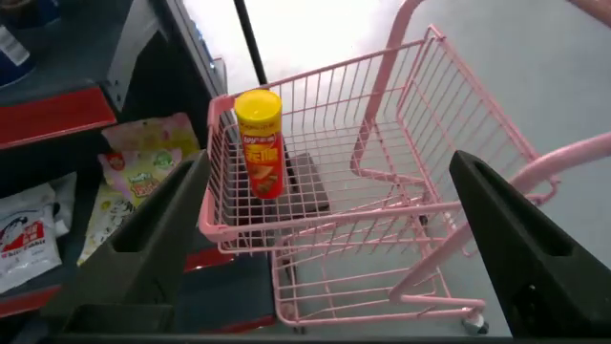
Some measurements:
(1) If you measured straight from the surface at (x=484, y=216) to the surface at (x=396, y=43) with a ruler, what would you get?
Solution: My estimate is 61.0 cm.
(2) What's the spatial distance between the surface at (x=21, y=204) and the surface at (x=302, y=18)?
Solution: Straight line: 205.3 cm.
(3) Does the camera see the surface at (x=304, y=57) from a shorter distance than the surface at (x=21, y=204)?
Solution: Nope
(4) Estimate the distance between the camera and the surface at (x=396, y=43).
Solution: About 62.8 cm.
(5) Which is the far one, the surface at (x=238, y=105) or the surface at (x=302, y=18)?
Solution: the surface at (x=302, y=18)
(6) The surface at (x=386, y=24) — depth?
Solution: Looks like 213.9 cm.
